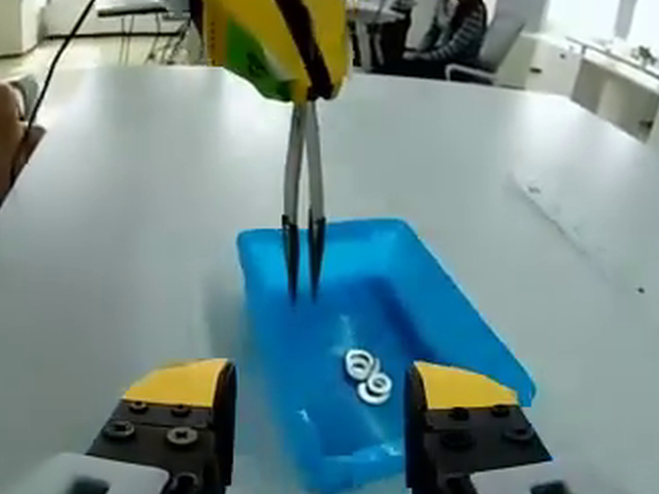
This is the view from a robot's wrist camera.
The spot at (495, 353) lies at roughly 21.9cm from the camera.
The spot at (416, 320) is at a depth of 28.8cm.
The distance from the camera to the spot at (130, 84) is 61.5cm.
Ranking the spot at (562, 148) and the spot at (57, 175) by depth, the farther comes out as the spot at (562, 148).
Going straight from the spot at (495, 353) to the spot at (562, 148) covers 58.2cm.
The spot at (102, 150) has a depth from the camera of 42.6cm.
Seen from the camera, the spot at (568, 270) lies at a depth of 37.3cm.
